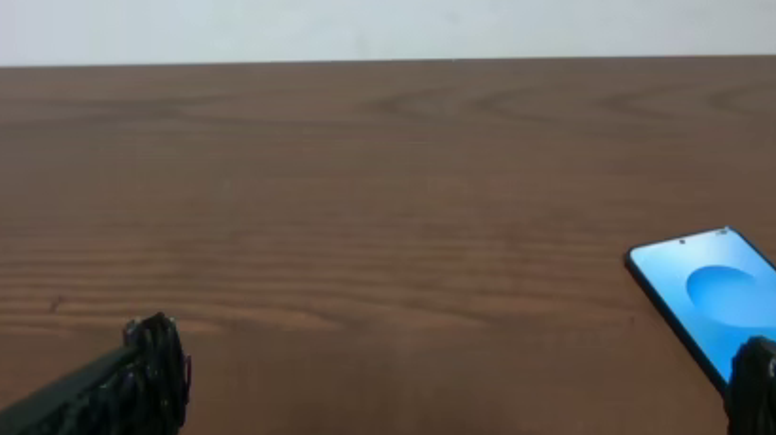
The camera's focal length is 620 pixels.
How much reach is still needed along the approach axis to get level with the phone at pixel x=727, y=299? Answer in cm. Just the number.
18.7
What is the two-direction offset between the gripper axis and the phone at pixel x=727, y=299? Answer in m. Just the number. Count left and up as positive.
[-0.144, -0.138]
